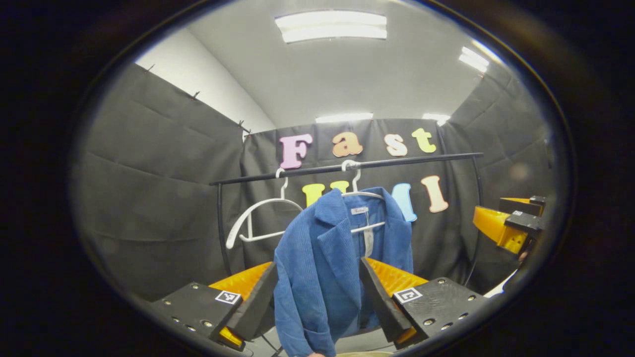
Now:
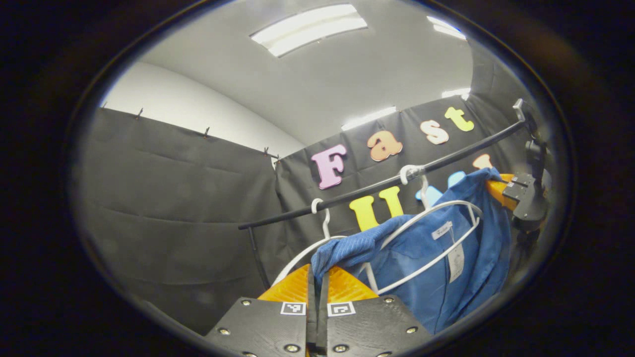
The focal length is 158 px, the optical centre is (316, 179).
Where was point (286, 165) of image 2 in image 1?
[255, 140]
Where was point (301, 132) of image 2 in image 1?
[278, 115]
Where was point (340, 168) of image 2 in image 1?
[302, 155]
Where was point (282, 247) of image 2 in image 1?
[233, 215]
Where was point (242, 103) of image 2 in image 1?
[235, 73]
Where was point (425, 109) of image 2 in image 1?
[397, 124]
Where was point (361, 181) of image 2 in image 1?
[316, 170]
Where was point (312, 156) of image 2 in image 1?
[281, 138]
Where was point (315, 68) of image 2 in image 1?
[316, 60]
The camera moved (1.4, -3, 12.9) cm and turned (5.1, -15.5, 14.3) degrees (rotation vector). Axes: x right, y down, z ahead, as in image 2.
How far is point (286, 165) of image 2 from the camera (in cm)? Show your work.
Same point in image 1: (255, 140)
Lens distortion: too large to triangulate
Estimated depth ~ 137.6 cm
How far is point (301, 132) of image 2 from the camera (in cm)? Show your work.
Same point in image 1: (278, 115)
Lens distortion: too large to triangulate
Estimated depth ~ 299.9 cm
